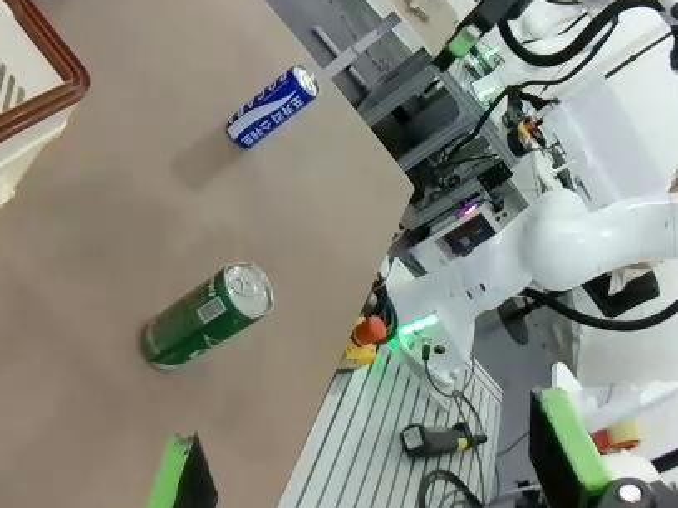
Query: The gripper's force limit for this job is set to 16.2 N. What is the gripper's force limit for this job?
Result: The gripper's force limit is 16.2 N.
Query: how far is it the green can at 206,317 to the spot at 211,206
Result: About 9.4 in, straight-line.
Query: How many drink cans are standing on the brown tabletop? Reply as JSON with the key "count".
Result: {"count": 2}
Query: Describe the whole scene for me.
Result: The camera looks at a tilted view of a brown tabletop with drink cans on it and part of a brown-rimmed basket at the edge. Beyond the table there is a white robot arm with black cables, along with lab equipment and shelving. Green-tipped gripper fingers show at the bottom of the view.
Query: Compare the spot at 255,374 with the spot at 471,293: which one is closer to the camera?
Result: The spot at 255,374.
Query: Now determine: the green can at 206,317 or the blue can at 271,105, which is farther from the camera?
Result: The farther one is the blue can.
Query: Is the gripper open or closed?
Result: The gripper is open, with its two fingers spread wide apart.
